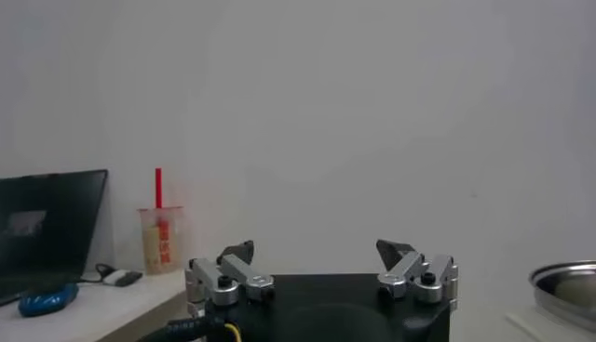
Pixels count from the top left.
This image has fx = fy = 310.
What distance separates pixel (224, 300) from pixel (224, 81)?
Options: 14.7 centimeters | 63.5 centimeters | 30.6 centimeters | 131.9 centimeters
63.5 centimeters
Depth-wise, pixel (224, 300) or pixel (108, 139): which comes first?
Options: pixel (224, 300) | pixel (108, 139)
pixel (224, 300)
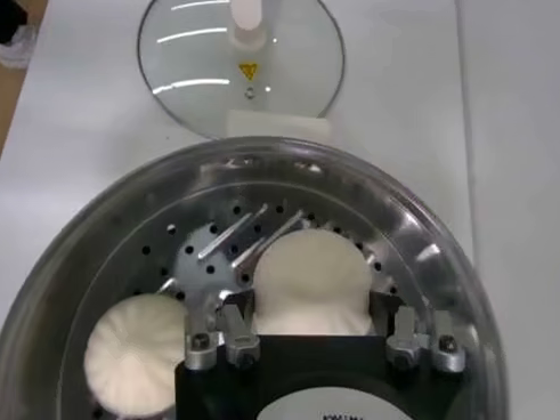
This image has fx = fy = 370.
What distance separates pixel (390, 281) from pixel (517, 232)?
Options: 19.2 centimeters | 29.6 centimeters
29.6 centimeters
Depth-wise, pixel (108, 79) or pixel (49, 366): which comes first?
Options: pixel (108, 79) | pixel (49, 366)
pixel (49, 366)
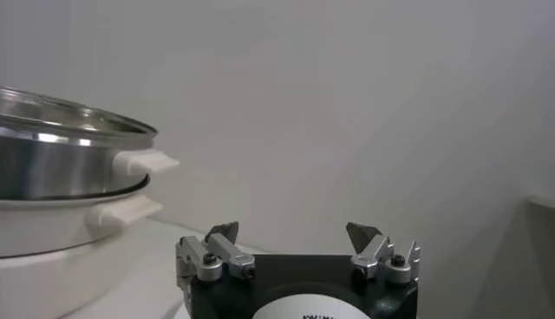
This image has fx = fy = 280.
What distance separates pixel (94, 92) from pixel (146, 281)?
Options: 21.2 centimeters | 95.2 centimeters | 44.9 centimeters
44.9 centimeters
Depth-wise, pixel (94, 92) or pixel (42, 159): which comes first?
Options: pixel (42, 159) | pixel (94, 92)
pixel (42, 159)
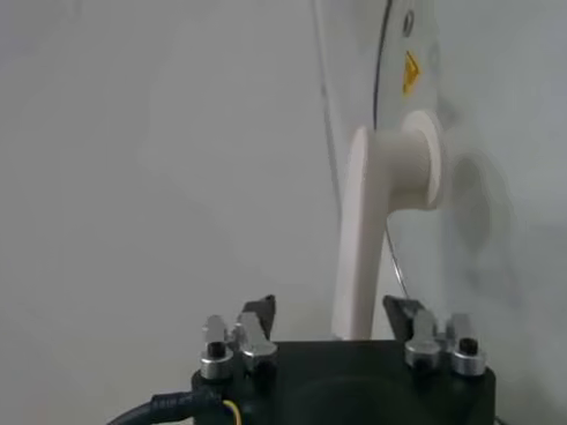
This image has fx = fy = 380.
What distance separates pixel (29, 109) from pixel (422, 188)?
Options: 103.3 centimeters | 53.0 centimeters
53.0 centimeters
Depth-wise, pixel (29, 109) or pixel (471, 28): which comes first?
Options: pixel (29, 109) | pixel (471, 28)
pixel (471, 28)
